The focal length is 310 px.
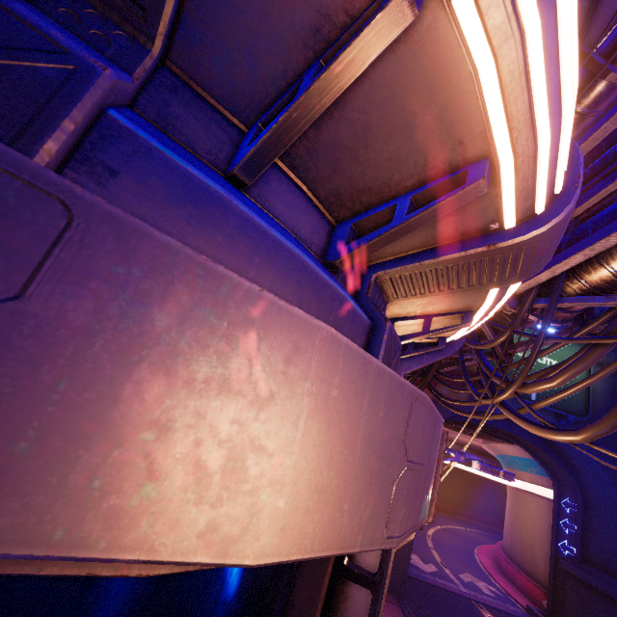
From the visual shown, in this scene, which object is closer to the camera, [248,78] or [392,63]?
[392,63]

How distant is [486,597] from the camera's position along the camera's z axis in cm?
2212

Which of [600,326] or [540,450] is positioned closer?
[600,326]

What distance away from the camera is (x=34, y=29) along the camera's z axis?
74 centimetres

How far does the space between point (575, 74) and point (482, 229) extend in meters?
0.71

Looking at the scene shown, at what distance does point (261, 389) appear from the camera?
32.4 inches

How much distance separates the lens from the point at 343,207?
1644 mm

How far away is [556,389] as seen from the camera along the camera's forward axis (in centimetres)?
2131

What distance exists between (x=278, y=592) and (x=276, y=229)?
224 centimetres

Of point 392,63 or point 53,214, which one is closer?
point 53,214

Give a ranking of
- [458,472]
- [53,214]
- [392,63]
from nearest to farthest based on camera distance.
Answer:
1. [53,214]
2. [392,63]
3. [458,472]

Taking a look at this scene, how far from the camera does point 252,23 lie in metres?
1.04

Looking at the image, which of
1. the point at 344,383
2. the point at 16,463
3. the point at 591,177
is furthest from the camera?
the point at 591,177

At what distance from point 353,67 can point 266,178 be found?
0.56 m

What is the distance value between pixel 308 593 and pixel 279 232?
2523mm

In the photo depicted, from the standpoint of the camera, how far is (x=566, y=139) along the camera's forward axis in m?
1.40

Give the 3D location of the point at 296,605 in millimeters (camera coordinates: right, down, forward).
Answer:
(-85, 2101, 2180)

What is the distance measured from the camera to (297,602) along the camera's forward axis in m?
2.19

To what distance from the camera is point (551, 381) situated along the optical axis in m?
5.11

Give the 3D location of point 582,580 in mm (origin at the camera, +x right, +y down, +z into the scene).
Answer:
(17920, 17794, 20156)

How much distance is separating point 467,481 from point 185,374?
71.3m

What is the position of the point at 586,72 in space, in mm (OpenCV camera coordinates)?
(4937, -4184, 5477)

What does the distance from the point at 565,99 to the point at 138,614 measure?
8.93ft
